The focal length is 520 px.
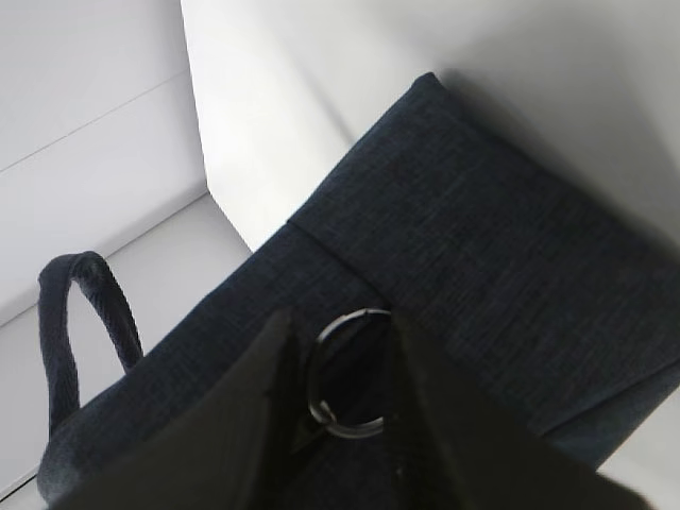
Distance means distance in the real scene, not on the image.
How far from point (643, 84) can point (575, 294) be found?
5.9 centimetres

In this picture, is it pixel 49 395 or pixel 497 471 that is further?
pixel 49 395

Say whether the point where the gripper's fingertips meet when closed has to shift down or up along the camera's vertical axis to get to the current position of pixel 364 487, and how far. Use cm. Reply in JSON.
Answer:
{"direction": "down", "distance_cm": 3.4}

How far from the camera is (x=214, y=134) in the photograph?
58.1 cm

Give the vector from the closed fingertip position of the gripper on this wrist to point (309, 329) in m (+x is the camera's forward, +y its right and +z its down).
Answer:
(0.016, -0.007, -0.001)

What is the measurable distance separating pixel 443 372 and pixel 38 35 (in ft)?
1.435

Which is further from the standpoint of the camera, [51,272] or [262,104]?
[262,104]

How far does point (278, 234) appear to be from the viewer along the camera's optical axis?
0.153 meters

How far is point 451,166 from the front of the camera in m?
0.165

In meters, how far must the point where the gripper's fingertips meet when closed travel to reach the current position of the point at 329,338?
0.005

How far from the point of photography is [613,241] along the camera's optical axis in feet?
0.528

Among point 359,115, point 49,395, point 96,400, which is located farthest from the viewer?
point 359,115

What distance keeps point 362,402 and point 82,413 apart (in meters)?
0.075

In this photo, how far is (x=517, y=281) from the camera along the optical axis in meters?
0.150

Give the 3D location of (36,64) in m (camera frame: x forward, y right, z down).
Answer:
(0.424, -0.247, -0.139)

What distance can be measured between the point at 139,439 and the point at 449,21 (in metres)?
0.160

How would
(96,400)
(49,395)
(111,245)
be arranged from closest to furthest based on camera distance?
(96,400)
(49,395)
(111,245)

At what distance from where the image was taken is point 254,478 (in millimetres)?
63

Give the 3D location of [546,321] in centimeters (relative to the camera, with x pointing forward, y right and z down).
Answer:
(14.6, 5.7, 2.4)

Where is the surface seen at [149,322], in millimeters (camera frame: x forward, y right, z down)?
(825, -304, 137)

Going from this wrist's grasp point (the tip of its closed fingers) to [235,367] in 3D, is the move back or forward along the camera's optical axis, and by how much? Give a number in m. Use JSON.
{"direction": "back", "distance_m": 0.030}

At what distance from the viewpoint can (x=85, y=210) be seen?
0.676m

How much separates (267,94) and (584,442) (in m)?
0.298

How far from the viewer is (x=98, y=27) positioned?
1.433 feet

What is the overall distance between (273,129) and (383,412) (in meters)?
0.308

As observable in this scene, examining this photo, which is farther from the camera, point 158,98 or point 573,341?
point 158,98

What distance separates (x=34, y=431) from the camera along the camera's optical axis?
0.762 m
